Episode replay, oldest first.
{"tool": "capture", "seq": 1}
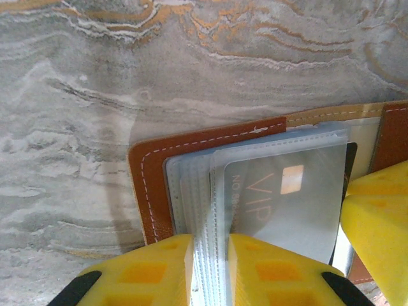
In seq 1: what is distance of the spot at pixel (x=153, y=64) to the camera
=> around 0.073 m
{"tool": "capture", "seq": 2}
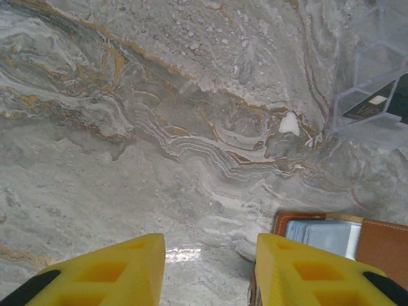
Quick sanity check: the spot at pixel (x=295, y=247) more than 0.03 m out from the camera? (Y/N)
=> Y
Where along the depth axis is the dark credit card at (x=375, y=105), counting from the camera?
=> around 0.187 m
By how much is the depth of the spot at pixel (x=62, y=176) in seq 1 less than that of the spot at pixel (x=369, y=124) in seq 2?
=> 0.153 m
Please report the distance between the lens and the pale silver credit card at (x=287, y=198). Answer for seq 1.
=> around 0.092 m
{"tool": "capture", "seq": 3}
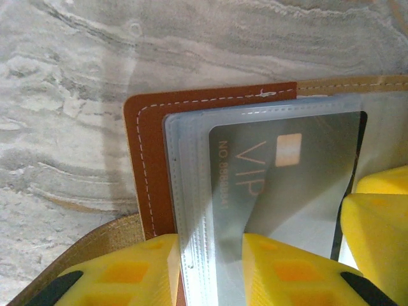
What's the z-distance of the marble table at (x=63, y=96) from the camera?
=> around 0.072 m
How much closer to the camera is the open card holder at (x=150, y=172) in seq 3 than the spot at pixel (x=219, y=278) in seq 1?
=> 0.020 m
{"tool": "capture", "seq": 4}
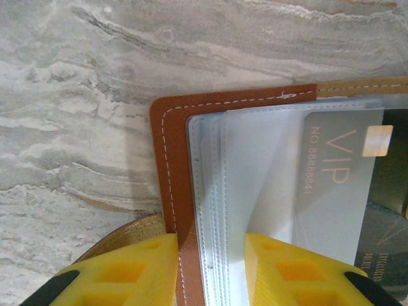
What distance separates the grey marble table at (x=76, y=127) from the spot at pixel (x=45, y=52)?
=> around 0.022 m
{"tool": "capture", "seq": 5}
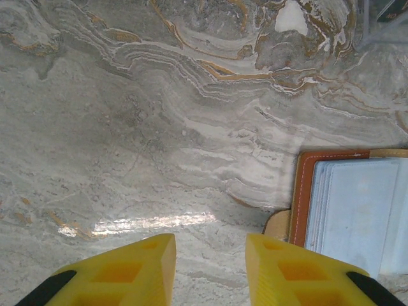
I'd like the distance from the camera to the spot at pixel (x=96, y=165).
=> around 0.132 m
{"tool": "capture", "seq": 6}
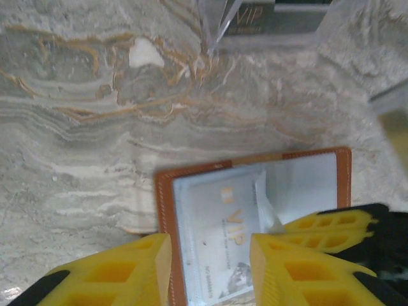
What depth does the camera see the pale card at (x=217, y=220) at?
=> around 0.179 m
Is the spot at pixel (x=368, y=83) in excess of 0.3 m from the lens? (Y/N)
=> N
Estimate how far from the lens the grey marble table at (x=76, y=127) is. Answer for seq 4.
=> around 0.077 m
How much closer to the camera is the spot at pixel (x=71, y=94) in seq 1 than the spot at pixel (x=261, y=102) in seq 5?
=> 0.080 m
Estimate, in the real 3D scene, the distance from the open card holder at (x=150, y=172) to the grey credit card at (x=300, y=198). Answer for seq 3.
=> around 0.053 m
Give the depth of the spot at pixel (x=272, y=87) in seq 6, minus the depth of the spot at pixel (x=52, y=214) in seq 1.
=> 0.116 m
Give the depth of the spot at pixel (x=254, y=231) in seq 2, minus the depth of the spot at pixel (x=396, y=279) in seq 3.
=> 0.134 m
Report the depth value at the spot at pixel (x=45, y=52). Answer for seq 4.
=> around 0.069 m
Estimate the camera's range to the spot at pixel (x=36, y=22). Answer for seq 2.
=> around 0.125 m
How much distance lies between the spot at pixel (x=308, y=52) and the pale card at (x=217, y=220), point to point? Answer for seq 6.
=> around 0.155 m
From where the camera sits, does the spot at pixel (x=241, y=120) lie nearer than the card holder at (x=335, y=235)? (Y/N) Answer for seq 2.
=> Y
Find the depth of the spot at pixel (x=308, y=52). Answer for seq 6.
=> around 0.206 m
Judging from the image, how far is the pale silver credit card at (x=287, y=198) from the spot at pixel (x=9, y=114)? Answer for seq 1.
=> around 0.090 m
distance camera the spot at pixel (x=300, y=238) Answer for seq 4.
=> around 0.096 m
